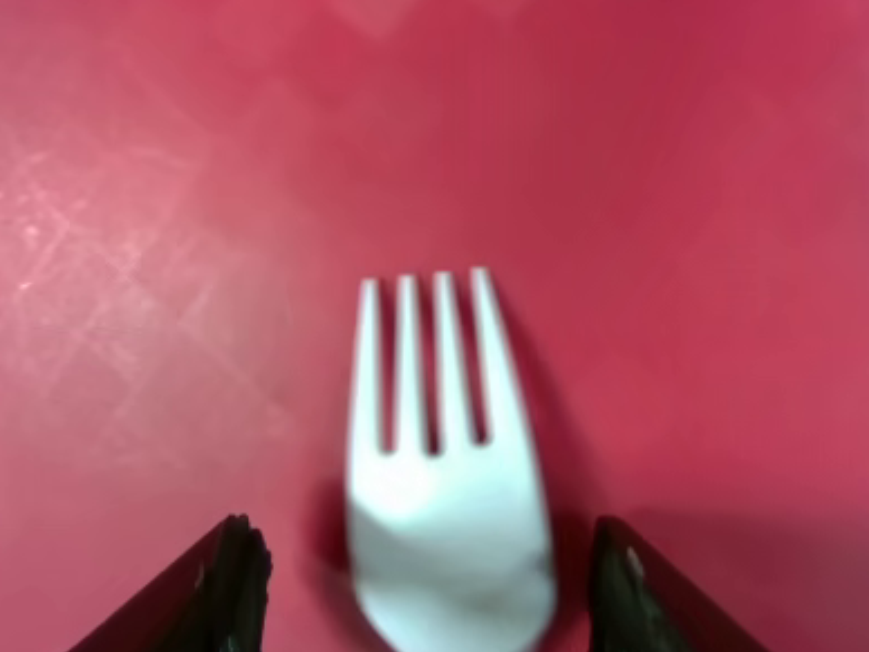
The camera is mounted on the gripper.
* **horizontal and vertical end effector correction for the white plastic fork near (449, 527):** right 0.1 in, then up 0.2 in
